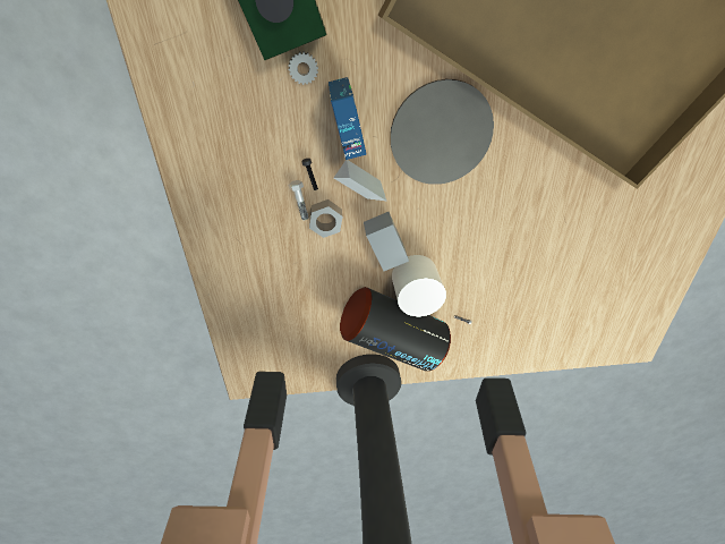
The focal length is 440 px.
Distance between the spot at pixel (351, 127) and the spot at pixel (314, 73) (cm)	7.2 cm
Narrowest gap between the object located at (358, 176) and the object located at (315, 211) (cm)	2.2 cm
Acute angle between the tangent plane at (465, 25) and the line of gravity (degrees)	90°
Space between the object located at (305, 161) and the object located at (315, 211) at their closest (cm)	1.6 cm
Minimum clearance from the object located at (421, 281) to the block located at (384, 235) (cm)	1.4 cm
